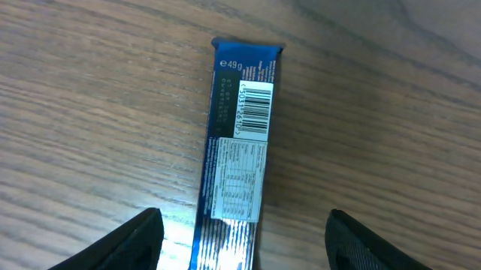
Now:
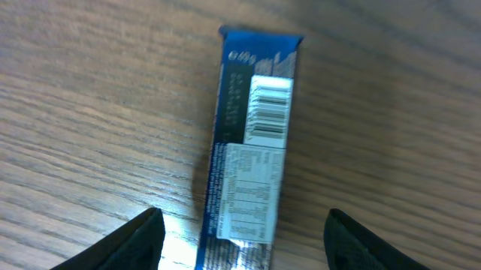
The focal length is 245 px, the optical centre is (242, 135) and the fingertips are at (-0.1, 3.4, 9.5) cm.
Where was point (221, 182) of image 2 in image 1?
[214, 170]
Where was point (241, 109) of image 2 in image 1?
[231, 109]
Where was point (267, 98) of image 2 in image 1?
[253, 99]
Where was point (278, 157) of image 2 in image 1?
[262, 149]
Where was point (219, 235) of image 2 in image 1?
[212, 215]
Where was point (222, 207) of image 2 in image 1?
[215, 191]
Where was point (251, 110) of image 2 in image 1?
[239, 109]
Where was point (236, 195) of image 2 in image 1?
[227, 182]
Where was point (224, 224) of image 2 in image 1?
[217, 206]
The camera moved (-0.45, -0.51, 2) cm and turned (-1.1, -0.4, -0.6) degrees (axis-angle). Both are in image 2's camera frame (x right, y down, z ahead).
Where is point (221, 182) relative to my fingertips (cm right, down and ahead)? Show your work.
Same point in image 1: (214, 170)
Lens distortion: small
Without the rotation = (214, 170) rotated by (1.1, 0.4, 0.6) degrees = (215, 165)
Parallax in y = 165 - 182 = -17 px
Pixels from centre = 165 - 135 = 30 px
Depth = (focal length · move down - pixels from centre · move ahead) / parallax = (245 · (-0.51) - 30 · 2) / (-17) = (-124.95 - 60) / (-17) = -184.95 / (-17) = 10.9 cm
Right of the camera = (x - centre x) · depth / focal length = (221 - 242) · 10.9 / 245 = -0.9 cm
Down from the camera = (y - centre y) · depth / focal length = (182 - 135) · 10.9 / 245 = 2.1 cm
Offset = (right, down, depth) - fingertips = (-0.9, 2.1, 10.9) - (-0.1, 3.4, 9.5) = (-0.8, -1.3, 1.4) cm
Between the fingers? no
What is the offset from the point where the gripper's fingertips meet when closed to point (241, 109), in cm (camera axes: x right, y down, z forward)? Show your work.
Same point in image 1: (231, 109)
Lens distortion: small
Without the rotation = (231, 109) rotated by (1.1, 0.4, 0.6) degrees = (233, 104)
Parallax in x = 233 - 241 = -8 px, too small to triangulate
Estimated depth ≈ 10.8 cm
Right of the camera = (x - centre x) · depth / focal length = (241 - 242) · 10.8 / 245 = 0.0 cm
Down from the camera = (y - centre y) · depth / focal length = (109 - 135) · 10.8 / 245 = -1.1 cm
Offset = (right, down, depth) - fingertips = (0.0, -1.1, 10.8) - (-0.1, 3.4, 9.5) = (0.1, -4.5, 1.3) cm
Between the fingers? no
